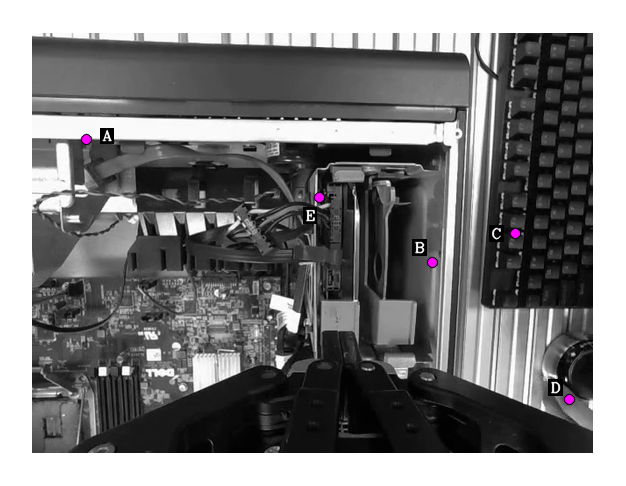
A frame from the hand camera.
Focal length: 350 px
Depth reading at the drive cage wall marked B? 20.9 cm
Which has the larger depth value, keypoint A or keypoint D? keypoint D
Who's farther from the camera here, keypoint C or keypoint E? keypoint C
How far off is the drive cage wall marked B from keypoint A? 19.6 cm
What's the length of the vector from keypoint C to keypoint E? 22.6 cm
